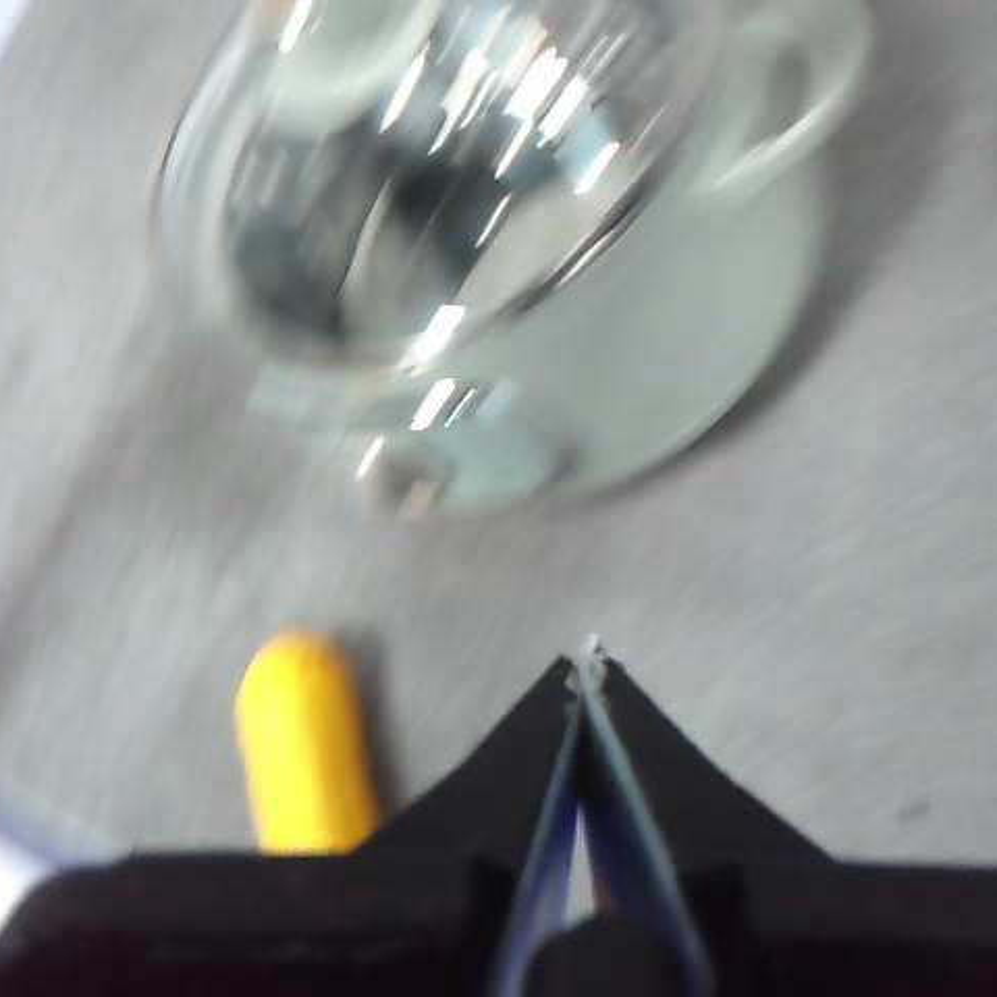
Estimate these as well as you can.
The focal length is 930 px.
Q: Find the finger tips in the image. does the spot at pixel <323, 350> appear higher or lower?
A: higher
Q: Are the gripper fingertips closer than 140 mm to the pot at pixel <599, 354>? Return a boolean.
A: false
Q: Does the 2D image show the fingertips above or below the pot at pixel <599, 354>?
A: below
